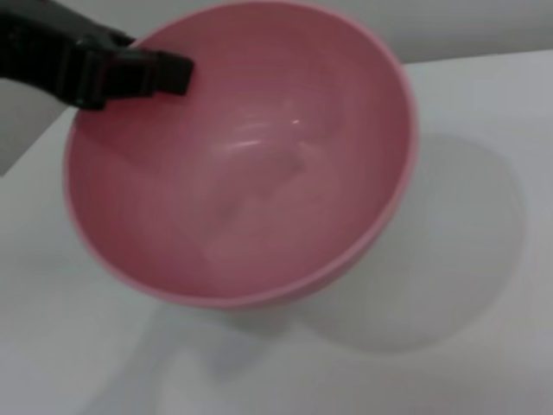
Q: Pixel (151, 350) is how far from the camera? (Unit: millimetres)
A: 334 mm.
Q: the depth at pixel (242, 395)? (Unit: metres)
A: 0.293 m.
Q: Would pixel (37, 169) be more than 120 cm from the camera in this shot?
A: No.
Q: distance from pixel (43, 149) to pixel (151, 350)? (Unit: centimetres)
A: 33.9 cm.
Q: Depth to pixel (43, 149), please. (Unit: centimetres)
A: 57.7 cm.
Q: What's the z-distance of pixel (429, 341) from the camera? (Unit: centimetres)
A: 27.4 cm.
